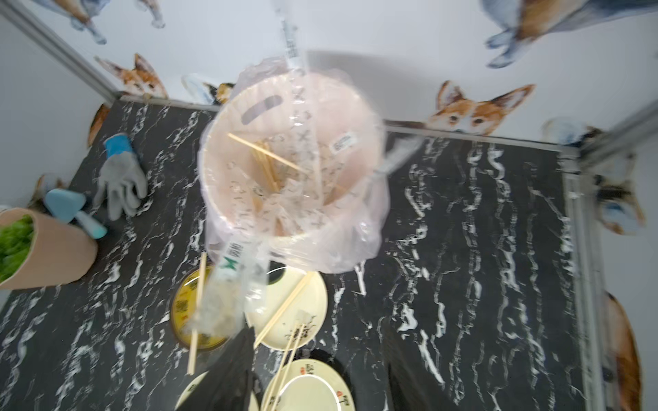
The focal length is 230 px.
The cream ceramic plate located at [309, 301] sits 34.6 centimeters from the gripper's fingertips.
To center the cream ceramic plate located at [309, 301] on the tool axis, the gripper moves 2.5 centimeters to the left and 24.4 centimeters down.
